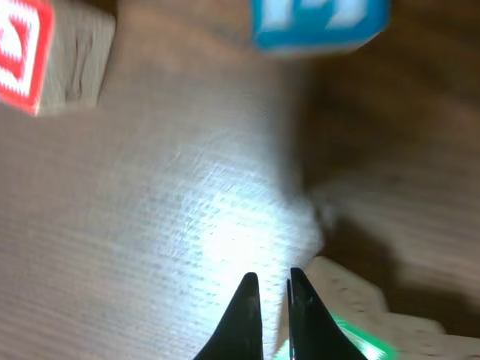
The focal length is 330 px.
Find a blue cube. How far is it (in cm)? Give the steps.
Pixel: (318, 20)
Opposite edges: (252, 27), (385, 27)
Size in the image = 385 - 252 = 133 px
Real size ≈ 3.0 cm
Depth = focal length × real size / size in the image = 330 × 3.0 / 133 = 7.4 cm
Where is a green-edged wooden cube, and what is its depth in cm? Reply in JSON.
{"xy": [349, 306], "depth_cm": 12.0}
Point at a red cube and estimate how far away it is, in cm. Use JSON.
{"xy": [3, 50], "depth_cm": 8.7}
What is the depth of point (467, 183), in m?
0.111
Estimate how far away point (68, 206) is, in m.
0.137
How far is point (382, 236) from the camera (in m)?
0.121
